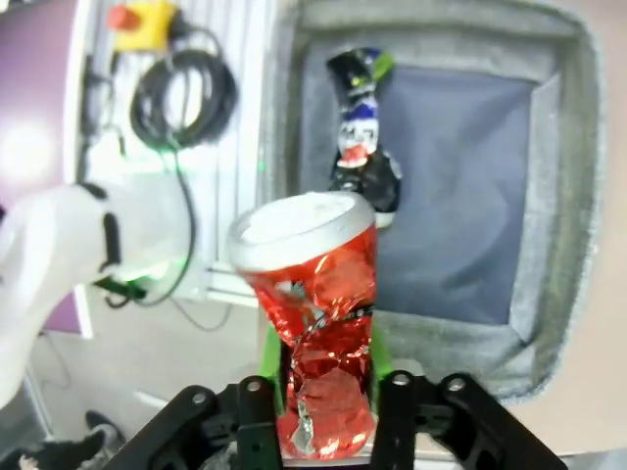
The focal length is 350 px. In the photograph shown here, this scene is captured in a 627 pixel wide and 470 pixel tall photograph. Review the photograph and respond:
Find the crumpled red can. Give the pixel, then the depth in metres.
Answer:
[318, 323], 0.120 metres

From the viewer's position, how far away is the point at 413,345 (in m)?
0.289

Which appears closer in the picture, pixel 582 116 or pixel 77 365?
pixel 582 116

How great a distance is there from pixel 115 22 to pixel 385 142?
1.291 feet

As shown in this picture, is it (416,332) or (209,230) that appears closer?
(416,332)

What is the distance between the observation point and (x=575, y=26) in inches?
6.07

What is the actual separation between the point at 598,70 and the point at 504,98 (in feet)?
0.305

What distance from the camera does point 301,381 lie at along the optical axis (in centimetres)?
12.9

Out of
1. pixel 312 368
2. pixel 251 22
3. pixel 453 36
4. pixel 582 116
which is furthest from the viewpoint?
pixel 251 22

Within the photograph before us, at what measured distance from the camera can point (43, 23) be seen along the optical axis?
0.402 meters

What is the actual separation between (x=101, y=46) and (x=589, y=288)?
0.745 meters

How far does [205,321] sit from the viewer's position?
1316 millimetres

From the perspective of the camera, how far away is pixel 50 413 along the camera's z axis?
71.33 inches

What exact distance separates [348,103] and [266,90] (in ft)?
0.194

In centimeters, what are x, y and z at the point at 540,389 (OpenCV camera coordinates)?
(17.1, 11.1, 21.6)

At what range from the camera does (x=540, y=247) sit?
256 millimetres

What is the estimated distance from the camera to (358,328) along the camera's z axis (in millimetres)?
123

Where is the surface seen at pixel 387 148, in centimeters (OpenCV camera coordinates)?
(6.0, -7.6, 27.9)
